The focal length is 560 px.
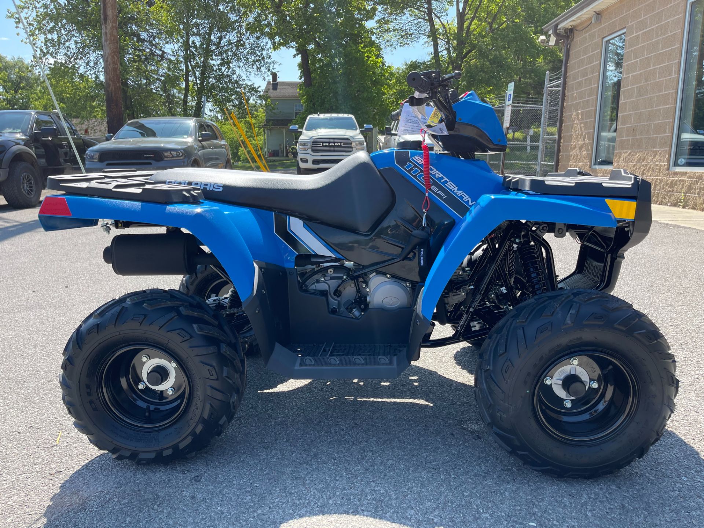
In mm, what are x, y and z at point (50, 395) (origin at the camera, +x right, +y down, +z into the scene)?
(-1805, 784, 3328)

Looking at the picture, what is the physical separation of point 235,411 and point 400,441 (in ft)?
2.71

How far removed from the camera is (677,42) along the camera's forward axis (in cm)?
991

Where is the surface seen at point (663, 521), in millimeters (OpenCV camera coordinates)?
(1191, 985, 2129)

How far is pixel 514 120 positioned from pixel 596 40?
483 cm

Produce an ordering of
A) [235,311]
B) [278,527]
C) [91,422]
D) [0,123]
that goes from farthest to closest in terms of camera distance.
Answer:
[0,123]
[235,311]
[91,422]
[278,527]

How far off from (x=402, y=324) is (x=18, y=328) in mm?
3424

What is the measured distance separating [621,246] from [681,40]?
9234 millimetres

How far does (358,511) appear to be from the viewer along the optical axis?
2242 mm

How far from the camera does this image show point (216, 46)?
97.3ft

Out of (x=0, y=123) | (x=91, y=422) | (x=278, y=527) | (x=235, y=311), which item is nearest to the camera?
(x=278, y=527)

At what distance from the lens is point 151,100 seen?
28.7m

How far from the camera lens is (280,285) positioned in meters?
2.81

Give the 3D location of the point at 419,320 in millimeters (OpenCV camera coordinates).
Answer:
(303, 254, 2508)

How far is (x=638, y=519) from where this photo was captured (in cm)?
215

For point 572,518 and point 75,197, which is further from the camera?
point 75,197

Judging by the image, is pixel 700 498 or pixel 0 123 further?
pixel 0 123

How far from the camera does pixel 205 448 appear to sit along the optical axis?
2.70m

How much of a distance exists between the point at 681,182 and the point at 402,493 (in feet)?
32.2

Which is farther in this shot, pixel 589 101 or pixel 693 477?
pixel 589 101

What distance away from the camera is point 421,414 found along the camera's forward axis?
9.96 feet

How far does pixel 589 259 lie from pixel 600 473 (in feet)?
4.19

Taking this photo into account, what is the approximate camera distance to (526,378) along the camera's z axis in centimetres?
233
